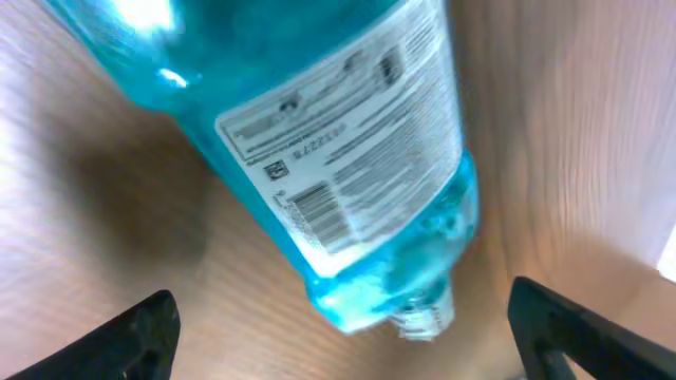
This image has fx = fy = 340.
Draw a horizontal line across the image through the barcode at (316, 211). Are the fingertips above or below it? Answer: In the image, the fingertips are below the barcode at (316, 211).
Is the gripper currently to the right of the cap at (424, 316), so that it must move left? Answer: no
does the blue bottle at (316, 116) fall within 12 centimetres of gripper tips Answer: yes
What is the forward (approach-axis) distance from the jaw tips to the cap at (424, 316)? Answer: 2.9 centimetres along the approach axis.
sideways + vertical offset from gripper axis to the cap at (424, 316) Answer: Shift 3.5 centimetres right and 2.9 centimetres down.
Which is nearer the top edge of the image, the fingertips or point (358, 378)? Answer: The fingertips are closer to the top edge than point (358, 378).
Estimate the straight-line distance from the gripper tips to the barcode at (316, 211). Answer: Something like 3.3 centimetres.
